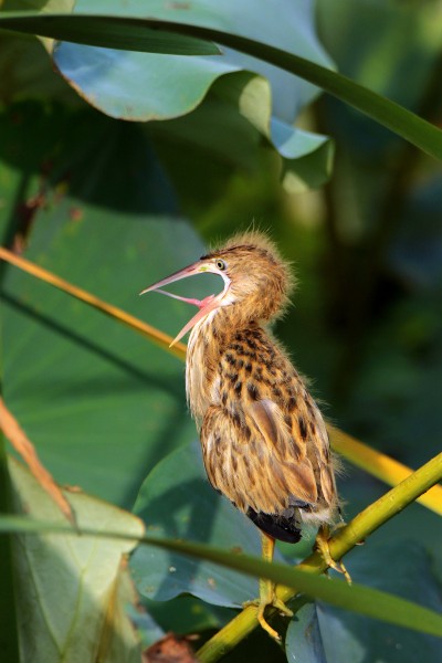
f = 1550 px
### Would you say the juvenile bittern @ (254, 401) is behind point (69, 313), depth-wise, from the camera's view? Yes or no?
no

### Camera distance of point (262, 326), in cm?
The camera sees point (262, 326) at a depth of 95.3 centimeters.

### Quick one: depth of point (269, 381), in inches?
Point (269, 381) is at a depth of 33.6 inches.

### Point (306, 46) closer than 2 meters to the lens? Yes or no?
yes

